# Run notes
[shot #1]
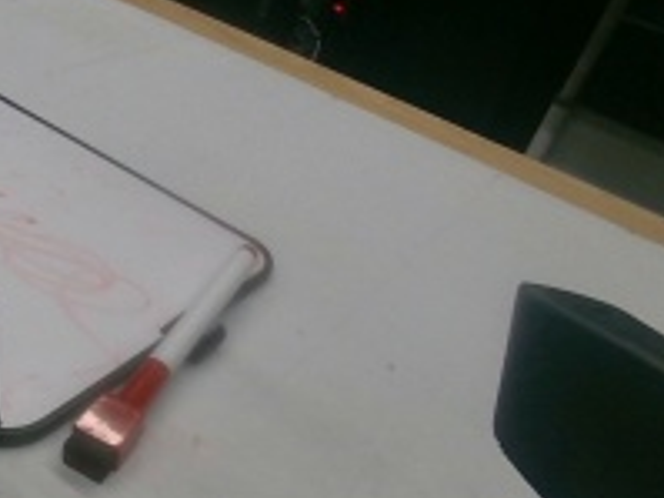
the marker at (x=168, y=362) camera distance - 236 mm
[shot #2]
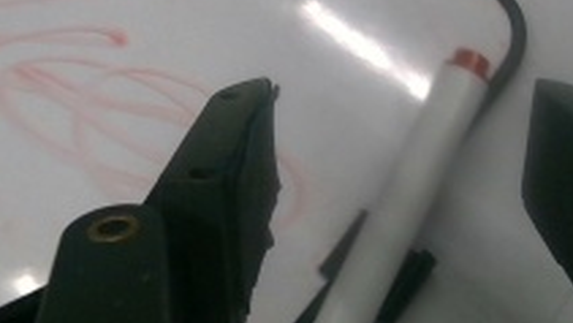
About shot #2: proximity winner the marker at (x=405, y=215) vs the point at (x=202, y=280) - The point at (x=202, y=280)
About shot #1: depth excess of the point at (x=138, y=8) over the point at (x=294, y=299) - 251 mm
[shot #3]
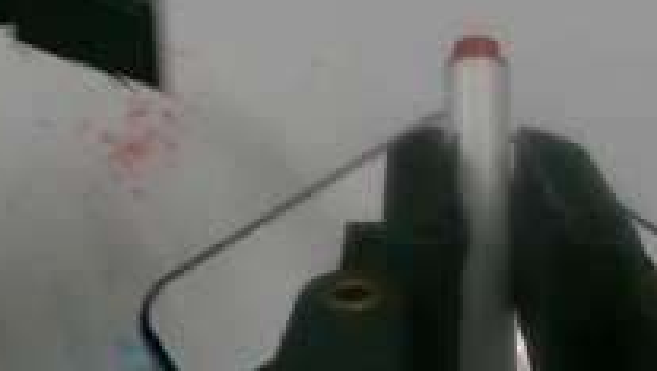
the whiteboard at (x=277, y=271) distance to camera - 258 mm
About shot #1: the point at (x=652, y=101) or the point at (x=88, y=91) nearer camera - The point at (x=88, y=91)
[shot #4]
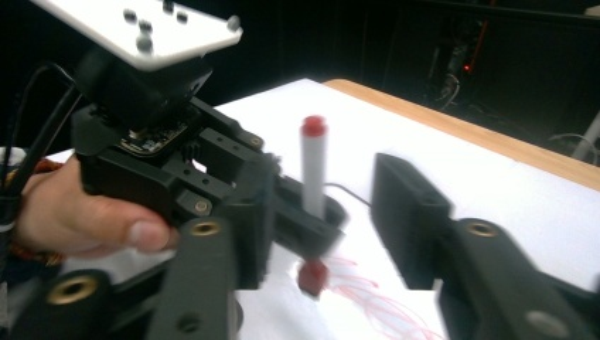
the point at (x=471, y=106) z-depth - 1753 mm
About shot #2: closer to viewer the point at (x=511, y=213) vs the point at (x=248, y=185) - The point at (x=248, y=185)
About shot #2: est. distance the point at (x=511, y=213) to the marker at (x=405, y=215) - 23 mm
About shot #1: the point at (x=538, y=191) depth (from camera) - 464 mm
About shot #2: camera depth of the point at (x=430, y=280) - 122 mm
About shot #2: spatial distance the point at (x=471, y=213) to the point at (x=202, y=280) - 68 mm
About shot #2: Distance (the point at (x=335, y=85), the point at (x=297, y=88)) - 9 mm
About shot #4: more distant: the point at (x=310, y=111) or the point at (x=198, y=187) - The point at (x=310, y=111)
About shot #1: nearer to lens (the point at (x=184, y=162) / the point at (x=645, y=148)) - The point at (x=184, y=162)
